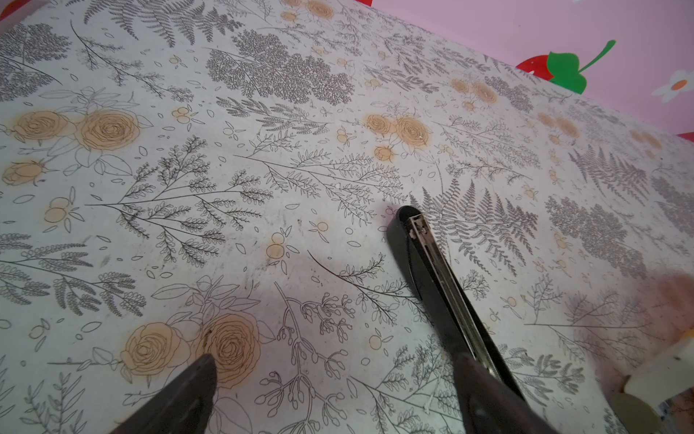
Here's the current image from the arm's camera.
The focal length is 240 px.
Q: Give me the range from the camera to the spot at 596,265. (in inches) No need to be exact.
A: 11 inches.
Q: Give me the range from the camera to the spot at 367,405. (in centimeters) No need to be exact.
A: 15 centimeters.
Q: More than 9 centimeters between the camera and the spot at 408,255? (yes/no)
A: Yes.
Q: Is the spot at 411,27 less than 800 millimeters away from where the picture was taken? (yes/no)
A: Yes.
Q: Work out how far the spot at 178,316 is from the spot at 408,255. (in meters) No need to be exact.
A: 0.16 meters.
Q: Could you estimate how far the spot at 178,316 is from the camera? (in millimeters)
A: 145 millimeters.
